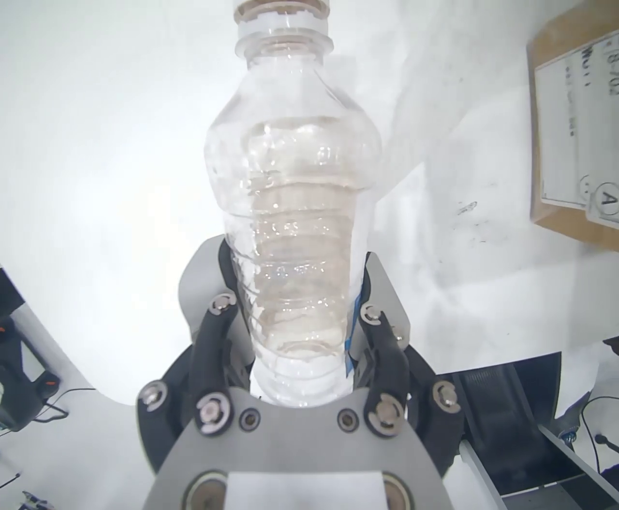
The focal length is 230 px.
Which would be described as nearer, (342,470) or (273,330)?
(342,470)

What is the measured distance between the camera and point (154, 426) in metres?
0.060

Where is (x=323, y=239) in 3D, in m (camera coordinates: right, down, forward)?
(0.008, -0.006, 0.078)

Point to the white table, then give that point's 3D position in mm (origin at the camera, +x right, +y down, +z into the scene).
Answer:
(96,168), at (-150, -65, 161)

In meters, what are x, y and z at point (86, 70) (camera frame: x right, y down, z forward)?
(-0.141, -0.123, 0.136)

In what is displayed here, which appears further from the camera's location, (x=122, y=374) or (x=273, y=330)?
(x=122, y=374)

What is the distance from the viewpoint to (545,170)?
123 mm

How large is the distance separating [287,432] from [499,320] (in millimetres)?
204

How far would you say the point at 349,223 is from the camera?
0.265 ft

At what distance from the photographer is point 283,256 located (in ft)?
0.260

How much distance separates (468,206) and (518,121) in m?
0.054

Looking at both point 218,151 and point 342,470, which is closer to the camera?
point 342,470

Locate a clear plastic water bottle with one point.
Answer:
[290, 184]

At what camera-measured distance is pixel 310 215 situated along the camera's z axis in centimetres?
7.5

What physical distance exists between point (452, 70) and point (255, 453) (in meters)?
0.188

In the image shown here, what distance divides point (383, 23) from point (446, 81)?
0.152 feet

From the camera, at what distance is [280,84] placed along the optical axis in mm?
68

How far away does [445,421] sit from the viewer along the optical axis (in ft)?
0.202

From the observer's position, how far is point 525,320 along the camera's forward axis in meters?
0.174
